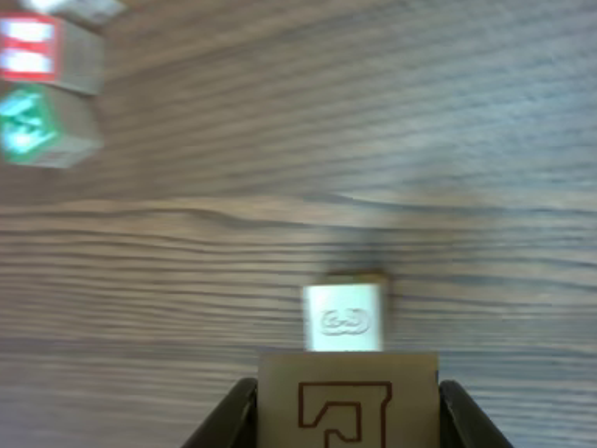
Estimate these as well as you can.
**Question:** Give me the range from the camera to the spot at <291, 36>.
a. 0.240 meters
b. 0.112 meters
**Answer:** a. 0.240 meters

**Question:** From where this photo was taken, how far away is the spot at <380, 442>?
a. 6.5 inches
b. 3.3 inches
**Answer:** b. 3.3 inches

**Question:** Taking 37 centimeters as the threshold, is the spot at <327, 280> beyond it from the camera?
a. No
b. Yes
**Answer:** a. No

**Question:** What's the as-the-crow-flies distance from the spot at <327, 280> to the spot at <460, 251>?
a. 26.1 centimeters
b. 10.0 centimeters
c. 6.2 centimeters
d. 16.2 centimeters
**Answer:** c. 6.2 centimeters

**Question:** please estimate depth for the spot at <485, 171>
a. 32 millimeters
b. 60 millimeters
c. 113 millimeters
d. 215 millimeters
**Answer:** d. 215 millimeters

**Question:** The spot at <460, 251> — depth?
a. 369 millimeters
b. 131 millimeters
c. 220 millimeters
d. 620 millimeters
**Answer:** c. 220 millimeters

